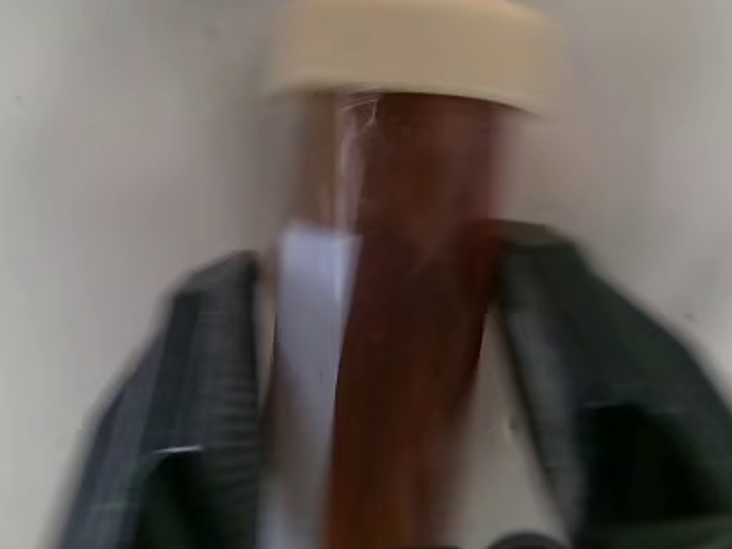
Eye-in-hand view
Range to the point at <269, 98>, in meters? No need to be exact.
About 0.11 m.

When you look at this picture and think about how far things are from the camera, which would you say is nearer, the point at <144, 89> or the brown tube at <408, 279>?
The brown tube at <408, 279>.

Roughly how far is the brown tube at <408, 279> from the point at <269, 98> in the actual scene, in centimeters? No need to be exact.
About 4 cm.

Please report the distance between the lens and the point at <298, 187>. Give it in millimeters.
About 90 mm.

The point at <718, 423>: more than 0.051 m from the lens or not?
Yes.

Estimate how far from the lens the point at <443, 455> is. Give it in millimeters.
About 93 mm.

